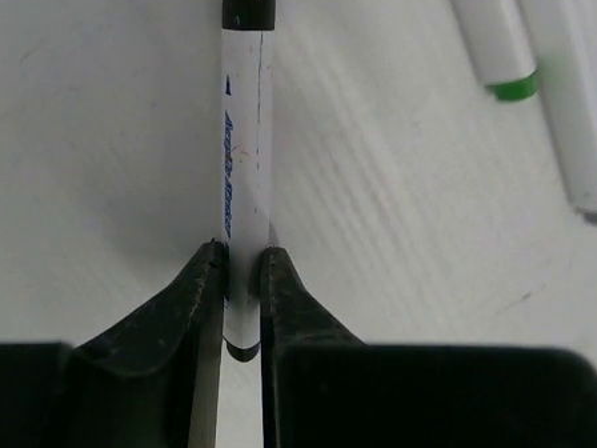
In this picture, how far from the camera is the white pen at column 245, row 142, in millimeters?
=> about 129 millimeters
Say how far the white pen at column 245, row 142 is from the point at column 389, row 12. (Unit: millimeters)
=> about 48 millimeters
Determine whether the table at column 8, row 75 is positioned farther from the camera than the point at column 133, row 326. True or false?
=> true
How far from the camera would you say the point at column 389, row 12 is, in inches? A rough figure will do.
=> about 5 inches
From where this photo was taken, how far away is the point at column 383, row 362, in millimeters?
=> about 34 millimeters
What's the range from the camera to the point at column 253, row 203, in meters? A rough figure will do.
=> about 0.14 meters
